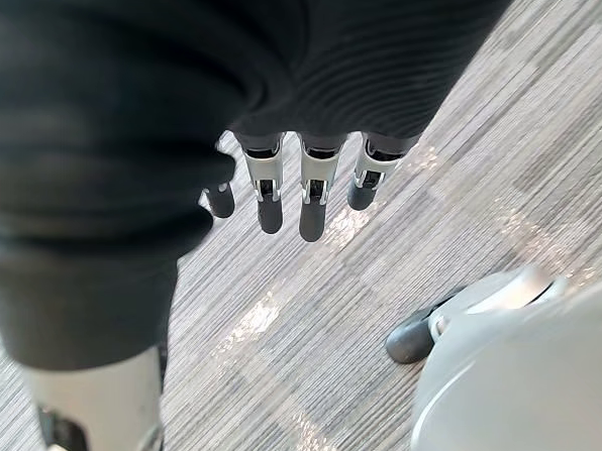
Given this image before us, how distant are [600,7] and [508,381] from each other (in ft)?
2.663

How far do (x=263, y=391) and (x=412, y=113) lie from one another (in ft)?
1.967

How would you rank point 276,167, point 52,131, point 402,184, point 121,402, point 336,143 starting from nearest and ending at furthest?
1. point 52,131
2. point 121,402
3. point 336,143
4. point 276,167
5. point 402,184

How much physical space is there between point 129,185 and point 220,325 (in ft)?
2.054

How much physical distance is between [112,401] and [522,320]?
262mm

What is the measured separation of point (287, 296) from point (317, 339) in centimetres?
10.0

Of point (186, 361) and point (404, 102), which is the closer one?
point (404, 102)

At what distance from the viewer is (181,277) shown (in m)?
0.671

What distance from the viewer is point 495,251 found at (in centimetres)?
54.5

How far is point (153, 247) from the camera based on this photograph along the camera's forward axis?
0.050 meters

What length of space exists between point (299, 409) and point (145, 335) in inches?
22.63

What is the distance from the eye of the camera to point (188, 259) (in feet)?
2.222

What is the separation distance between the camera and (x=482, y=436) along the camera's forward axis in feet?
0.649

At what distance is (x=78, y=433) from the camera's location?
0.056 m

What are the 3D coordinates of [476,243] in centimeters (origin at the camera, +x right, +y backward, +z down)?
(31.4, -55.5, 3.3)

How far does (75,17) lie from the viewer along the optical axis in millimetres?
33

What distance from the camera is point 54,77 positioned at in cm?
3.6

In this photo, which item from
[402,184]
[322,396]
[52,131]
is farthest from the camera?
[402,184]

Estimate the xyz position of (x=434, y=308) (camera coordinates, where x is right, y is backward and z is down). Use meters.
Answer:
(0.230, -0.525, 0.143)

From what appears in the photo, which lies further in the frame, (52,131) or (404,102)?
(404,102)

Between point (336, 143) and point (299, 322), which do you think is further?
point (299, 322)

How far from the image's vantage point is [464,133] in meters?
0.616

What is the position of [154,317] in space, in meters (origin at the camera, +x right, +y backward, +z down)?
(-0.029, -0.058, 0.018)
